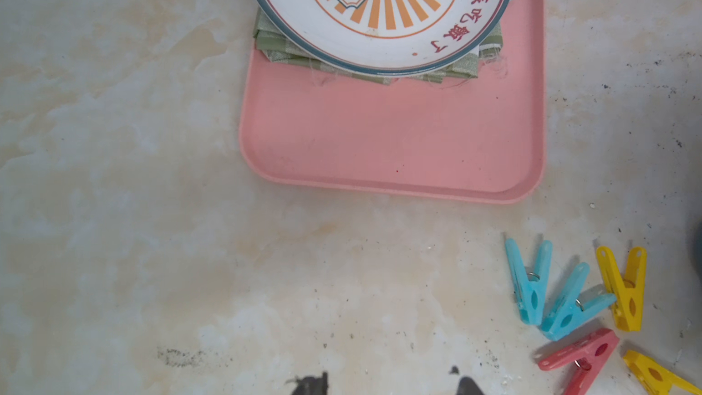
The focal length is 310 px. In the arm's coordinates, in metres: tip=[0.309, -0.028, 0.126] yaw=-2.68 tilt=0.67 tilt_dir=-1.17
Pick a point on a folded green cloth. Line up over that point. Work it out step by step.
Folded green cloth: at (280, 47)
Going straight down, the gripper lands at: (369, 325)
Gap right in the picture ≈ -0.065 m
Gap up in the picture ≈ 0.180 m
Picture right, in the arm's axes = (cos(yaw), sin(yaw)) = (cos(-2.68), sin(-2.68)) = (-0.895, -0.445)
Picture up, in the arm's axes = (-sin(yaw), cos(yaw)) = (0.445, -0.895)
Move = gap right × picture right + gap up × picture up = -0.065 × (-0.895, -0.445) + 0.180 × (0.445, -0.895) = (0.138, -0.132) m
New position = tip + move = (0.309, -0.028) + (0.138, -0.132) = (0.447, -0.160) m
Distance to move = √(0.138² + (-0.132)²) = 0.191 m
Lined up before moving (within 0.02 m)? 0.191 ≥ 0.02, so no
